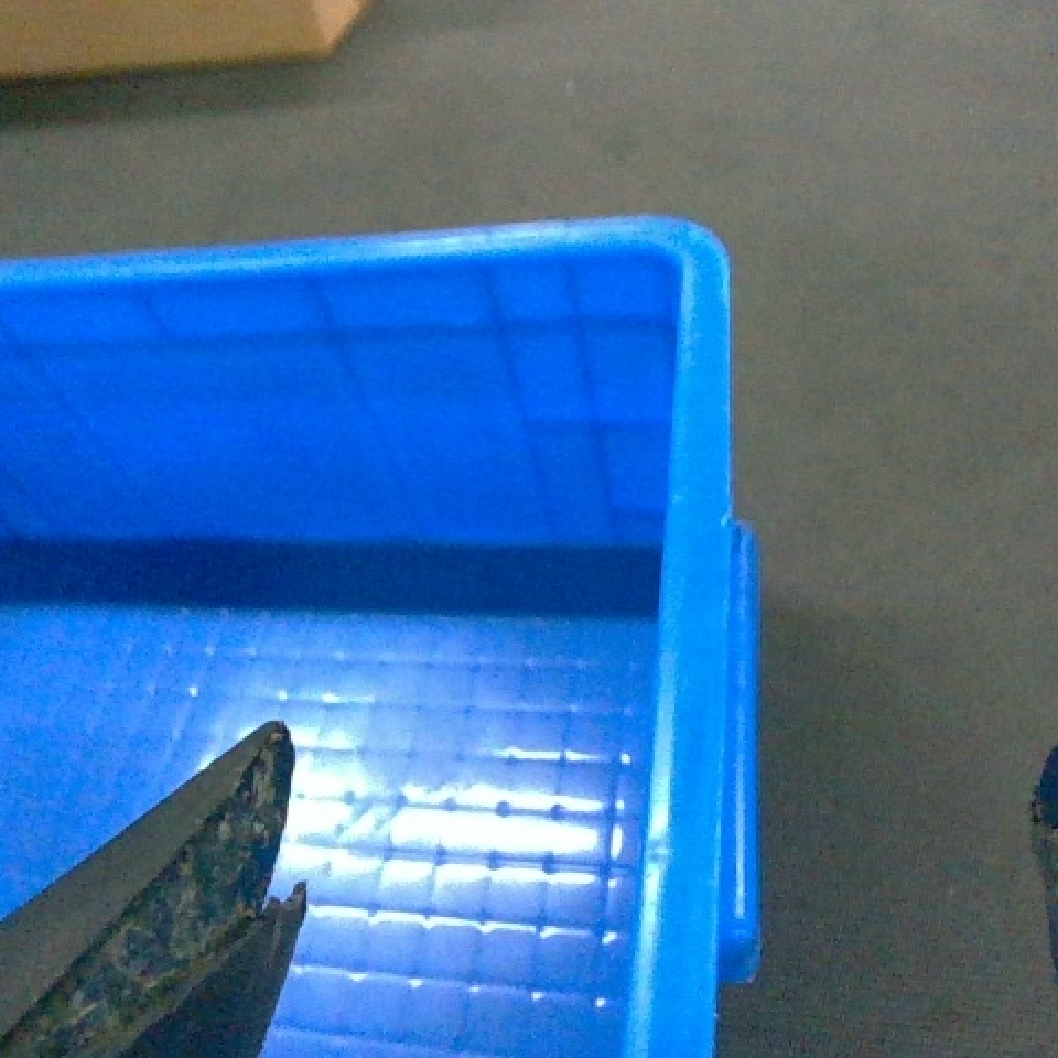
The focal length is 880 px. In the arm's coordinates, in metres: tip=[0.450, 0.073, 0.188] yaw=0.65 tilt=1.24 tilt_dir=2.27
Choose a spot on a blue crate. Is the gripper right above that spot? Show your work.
Blue crate: at (380, 494)
Where the gripper would land: (679, 938)
Offset right in the image ~ -0.123 m
Offset up in the image ~ 0.222 m
Image right, in the arm's axes = (cos(yaw), sin(yaw)) = (cos(0.65), sin(0.65)) = (0.796, 0.605)
Image up, in the arm's axes = (-sin(yaw), cos(yaw)) = (-0.605, 0.796)
Move = offset right * image right + offset up * image up = -0.123 * (0.796, 0.605) + 0.222 * (-0.605, 0.796) = (-0.232, 0.102) m
Target = tip + move = (0.450, 0.073) + (-0.232, 0.102) = (0.218, 0.175) m
Length of the move = sqrt((-0.232)**2 + 0.102**2) = 0.253 m
Lined up (within 0.02 m)? 0.253 >= 0.02, so no
